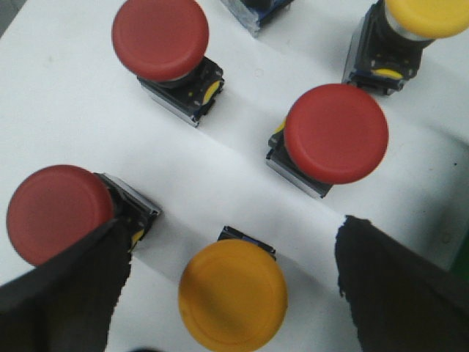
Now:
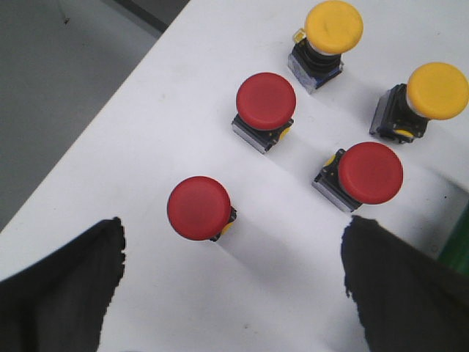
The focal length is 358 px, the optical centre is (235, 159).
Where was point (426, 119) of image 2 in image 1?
[419, 46]
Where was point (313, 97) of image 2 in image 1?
[260, 41]
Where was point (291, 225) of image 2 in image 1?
[241, 224]
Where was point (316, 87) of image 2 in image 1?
[259, 24]
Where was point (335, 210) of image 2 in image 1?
[304, 197]
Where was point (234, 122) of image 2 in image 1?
[142, 84]
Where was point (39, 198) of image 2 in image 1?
out of view
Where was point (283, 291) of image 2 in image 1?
hidden
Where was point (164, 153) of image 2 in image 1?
[56, 139]
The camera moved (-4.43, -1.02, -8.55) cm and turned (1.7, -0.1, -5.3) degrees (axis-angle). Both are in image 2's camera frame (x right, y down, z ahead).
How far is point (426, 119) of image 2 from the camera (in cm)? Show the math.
In image 1: (419, 46)
Lens distortion: small
Corrected for the turn = (419, 46) rotated by (-1.7, 0.1, 5.3) degrees = (427, 75)
Parallax in y = 75 − 119 = -44 px
Pixels from centre = 75 − 159 = -84 px
Depth = (focal length × move down − pixels from centre × move ahead) ÷ parallax = (358 × (-1.02) − (-84) × (-8.55)) ÷ (-44) = (-365.16 − 718.2) ÷ (-44) = -1083.36 ÷ (-44) = 24.6 cm
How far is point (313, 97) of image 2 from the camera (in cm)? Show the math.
In image 1: (260, 41)
Lens distortion: small
Corrected for the turn = (260, 41) rotated by (-1.7, 0.1, 5.3) degrees = (271, 55)
Parallax in x = 271 − 313 = -42 px
Pixels from centre = 271 − 235 = 36 px
Depth = (focal length × move right − pixels from centre × move ahead) ÷ parallax = (358 × (-4.43) − 36 × (-8.55)) ÷ (-42) = (-1585.94 − (-307.8)) ÷ (-42) = -1278.14 ÷ (-42) = 30.4 cm
